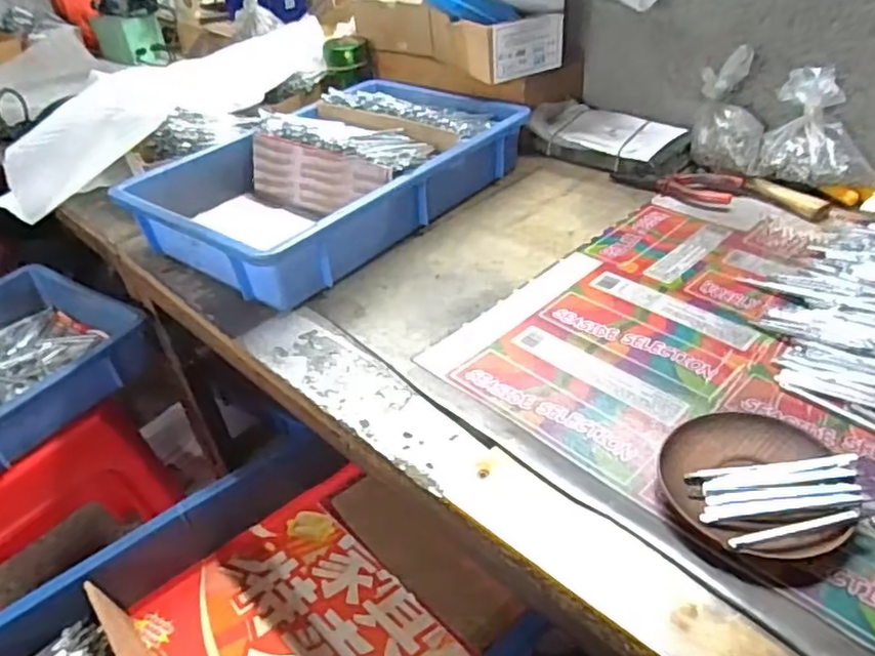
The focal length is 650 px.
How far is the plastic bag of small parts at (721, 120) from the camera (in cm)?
76.0
